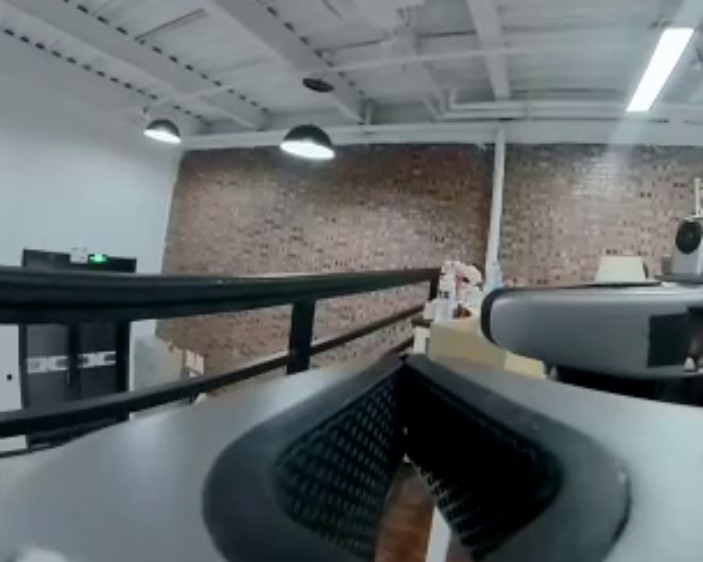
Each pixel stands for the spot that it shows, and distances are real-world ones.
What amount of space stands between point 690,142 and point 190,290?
4.495 metres

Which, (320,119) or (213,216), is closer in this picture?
(320,119)

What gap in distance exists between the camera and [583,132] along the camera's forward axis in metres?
3.047

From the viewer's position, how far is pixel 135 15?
8.660 feet

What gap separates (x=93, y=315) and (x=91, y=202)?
570.1cm

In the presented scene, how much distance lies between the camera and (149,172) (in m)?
5.486

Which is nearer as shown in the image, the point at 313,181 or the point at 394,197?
the point at 394,197

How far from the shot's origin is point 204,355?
18.697 feet

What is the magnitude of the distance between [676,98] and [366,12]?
336.1 cm

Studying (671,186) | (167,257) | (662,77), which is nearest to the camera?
(662,77)

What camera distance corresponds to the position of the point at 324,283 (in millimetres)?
1119

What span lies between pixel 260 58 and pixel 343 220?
2264 millimetres

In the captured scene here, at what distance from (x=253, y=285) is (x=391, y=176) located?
3.685 metres

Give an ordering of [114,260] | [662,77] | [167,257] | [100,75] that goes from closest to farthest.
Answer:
[662,77] → [100,75] → [114,260] → [167,257]

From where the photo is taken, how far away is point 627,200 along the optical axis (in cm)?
292.2

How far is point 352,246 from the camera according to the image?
4.489m

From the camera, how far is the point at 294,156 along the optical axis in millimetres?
4900

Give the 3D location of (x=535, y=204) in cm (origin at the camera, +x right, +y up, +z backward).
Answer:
(198.9, 76.3, -339.5)

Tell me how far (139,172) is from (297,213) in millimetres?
2981

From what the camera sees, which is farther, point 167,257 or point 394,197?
point 167,257

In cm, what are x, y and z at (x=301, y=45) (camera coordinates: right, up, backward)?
(-55.6, 229.3, -293.8)

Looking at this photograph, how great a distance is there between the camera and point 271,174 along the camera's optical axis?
16.732ft

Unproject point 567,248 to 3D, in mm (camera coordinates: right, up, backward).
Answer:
(2265, 254, -3275)
